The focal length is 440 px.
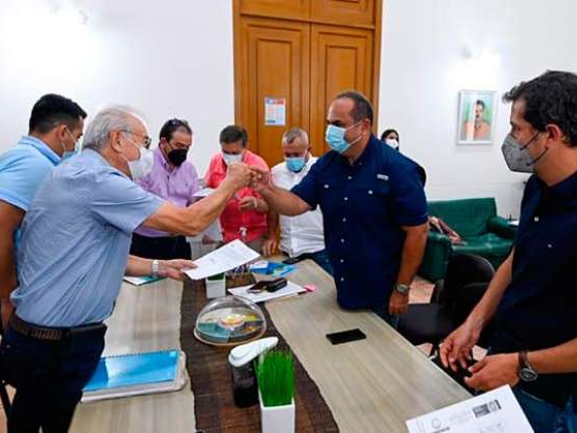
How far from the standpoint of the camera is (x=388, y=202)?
1861 mm

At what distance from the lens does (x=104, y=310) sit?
1.51 meters

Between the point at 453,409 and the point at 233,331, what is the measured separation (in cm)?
86

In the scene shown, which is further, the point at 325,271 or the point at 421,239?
the point at 325,271

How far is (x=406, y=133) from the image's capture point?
16.4 feet

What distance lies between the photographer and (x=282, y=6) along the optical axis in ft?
14.2

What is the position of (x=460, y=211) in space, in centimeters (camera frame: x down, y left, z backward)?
(-6, -204, -505)

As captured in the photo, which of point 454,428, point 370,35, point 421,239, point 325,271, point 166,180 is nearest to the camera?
point 454,428

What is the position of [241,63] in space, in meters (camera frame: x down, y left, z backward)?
(-1.51, 0.45, -4.35)

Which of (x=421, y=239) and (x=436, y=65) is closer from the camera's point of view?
(x=421, y=239)

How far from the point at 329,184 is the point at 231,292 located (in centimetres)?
67

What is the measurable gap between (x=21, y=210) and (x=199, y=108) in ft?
8.60

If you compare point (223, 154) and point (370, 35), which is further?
point (370, 35)

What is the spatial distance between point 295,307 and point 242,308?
0.82 feet

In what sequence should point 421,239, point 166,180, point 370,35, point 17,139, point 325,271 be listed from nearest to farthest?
point 421,239, point 325,271, point 166,180, point 17,139, point 370,35

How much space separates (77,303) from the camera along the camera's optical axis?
4.77ft

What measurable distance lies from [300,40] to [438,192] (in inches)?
95.1

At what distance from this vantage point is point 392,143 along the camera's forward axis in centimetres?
442

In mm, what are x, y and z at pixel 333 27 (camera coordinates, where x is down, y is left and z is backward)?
(-1987, -476, -4567)

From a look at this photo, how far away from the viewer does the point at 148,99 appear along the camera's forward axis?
412cm

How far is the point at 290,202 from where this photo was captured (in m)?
2.16

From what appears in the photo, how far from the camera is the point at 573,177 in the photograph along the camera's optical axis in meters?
1.09

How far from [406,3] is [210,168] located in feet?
9.95
